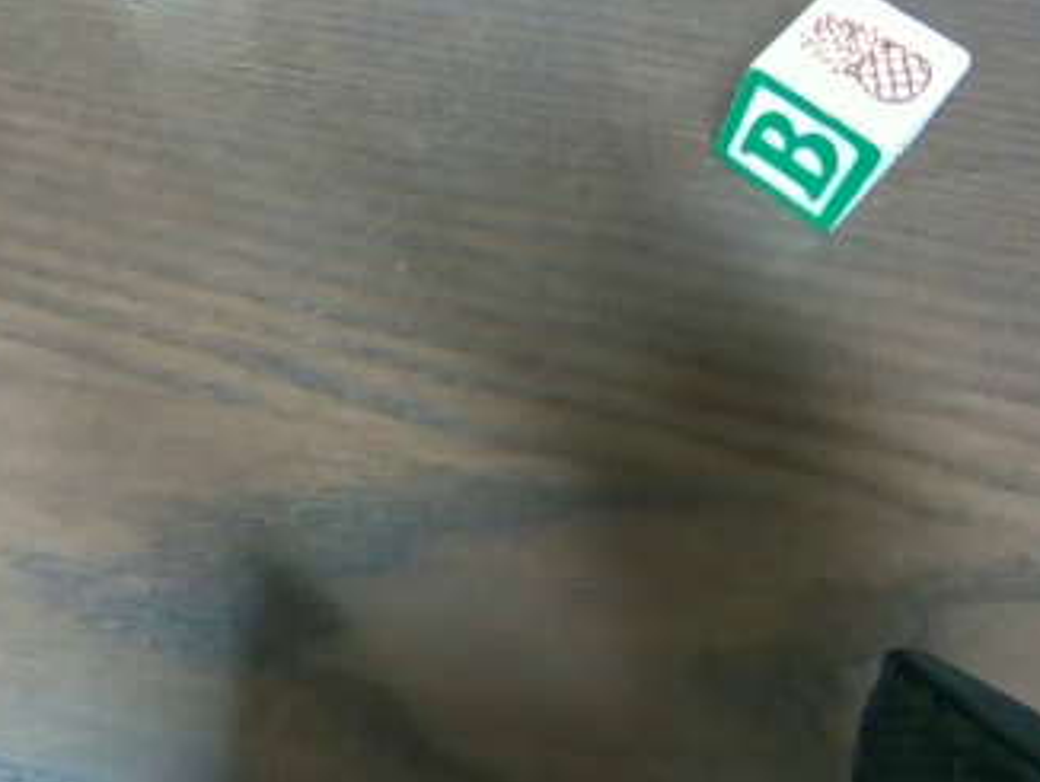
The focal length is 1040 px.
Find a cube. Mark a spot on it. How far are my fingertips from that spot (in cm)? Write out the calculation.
Where the fingertips would meet: pixel (364, 703), depth ≈ 9.5 cm
Cube: pixel (859, 68), depth ≈ 19.2 cm
Forward = object depth − fingertip depth = 19.2 − 9.5 = 9.7 cm
Right of the fingertips ≈ 9.1 cm
Down from the fingertips ≈ -8.4 cm
Distance = √(forward² + right² + down²) = √(9.7² + 9.1² + (-8.4)²) = 15.7 cm
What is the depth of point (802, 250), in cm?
21.1
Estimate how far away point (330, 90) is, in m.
0.232
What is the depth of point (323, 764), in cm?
17.2
